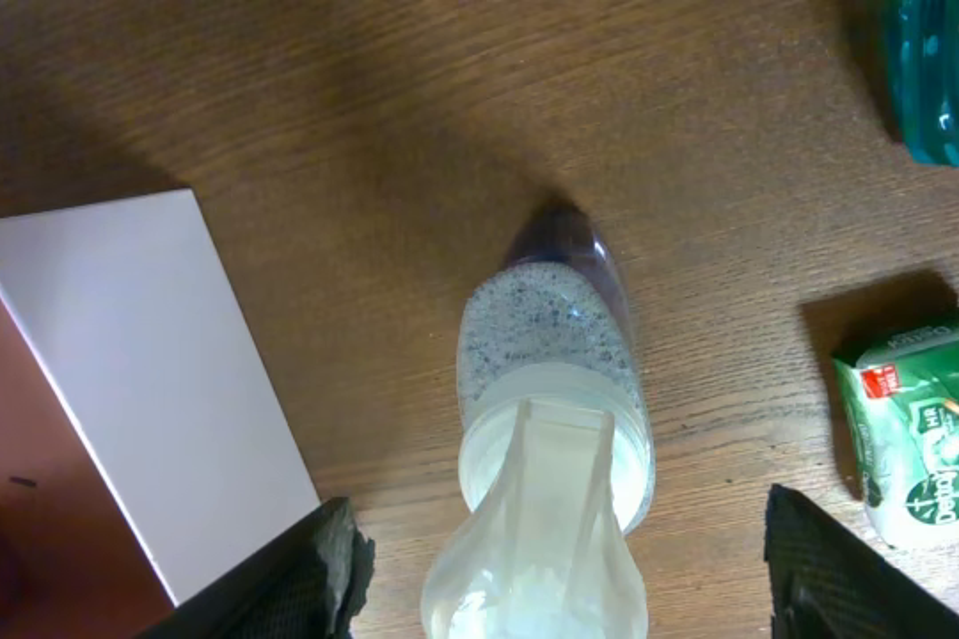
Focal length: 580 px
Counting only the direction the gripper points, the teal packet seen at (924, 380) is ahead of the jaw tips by 0.107 metres.
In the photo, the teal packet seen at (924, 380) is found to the right of the gripper.
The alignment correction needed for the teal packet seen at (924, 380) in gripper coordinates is 0.139 metres to the right and 0.035 metres down.
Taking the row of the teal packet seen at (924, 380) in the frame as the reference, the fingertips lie below it.
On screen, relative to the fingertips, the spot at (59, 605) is lower.
